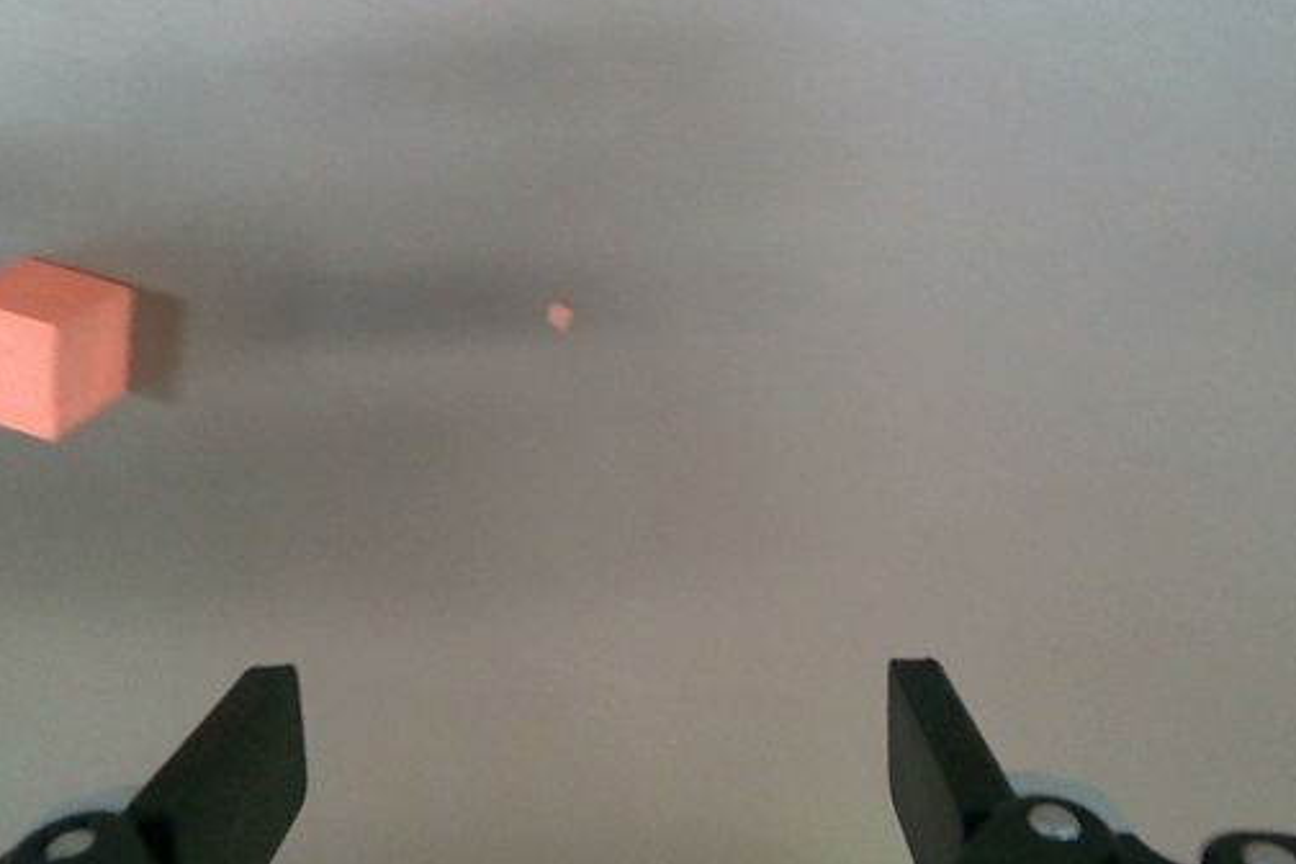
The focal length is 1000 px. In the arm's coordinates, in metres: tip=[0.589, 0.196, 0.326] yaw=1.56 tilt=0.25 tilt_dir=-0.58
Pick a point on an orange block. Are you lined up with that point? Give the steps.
Orange block: at (34, 335)
Going straight down, the gripper lands at: (725, 215)
Offset right in the picture ≈ -0.327 m
Offset up in the picture ≈ -0.048 m
Picture right, in the arm's axes = (cos(yaw), sin(yaw)) = (cos(1.56), sin(1.56)) = (0.011, 1.000)
Picture up, in the arm's axes = (-sin(yaw), cos(yaw)) = (-1.000, 0.011)
Move = offset right * picture right + offset up * picture up = -0.327 * (0.011, 1.000) + (-0.048) * (-1.000, 0.011) = (0.044, -0.328) m
New position = tip + move = (0.589, 0.196) + (0.044, -0.328) = (0.633, -0.132) m
Length of the move = sqrt(0.044^2 + (-0.328)^2) = 0.331 m
Lined up (within 0.02 m)? 0.331 >= 0.02, so no
